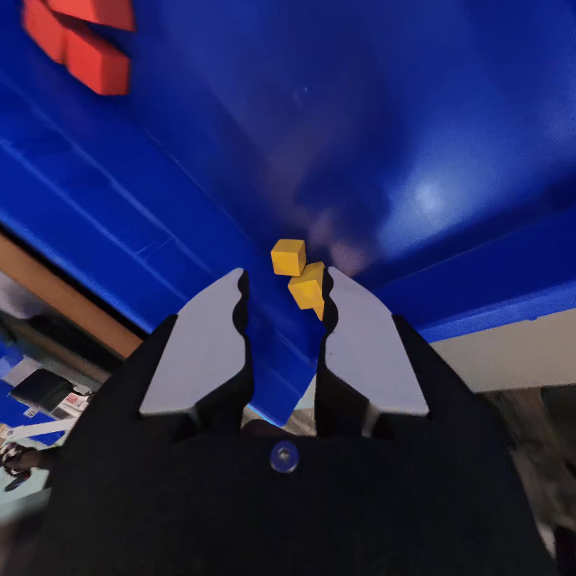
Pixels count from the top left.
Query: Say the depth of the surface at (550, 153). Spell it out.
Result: One hundred fourteen millimetres.
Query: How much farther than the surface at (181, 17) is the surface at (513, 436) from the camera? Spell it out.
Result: One thousand two hundred sixty-three millimetres.
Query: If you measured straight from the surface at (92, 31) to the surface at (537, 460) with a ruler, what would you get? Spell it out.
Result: Two thousand three hundred eighty-four millimetres.
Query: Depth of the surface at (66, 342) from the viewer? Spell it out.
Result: Two hundred ninety-four millimetres.
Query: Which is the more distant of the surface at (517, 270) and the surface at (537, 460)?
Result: The surface at (537, 460).
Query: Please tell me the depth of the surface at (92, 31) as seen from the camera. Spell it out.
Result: One hundred thirty-four millimetres.
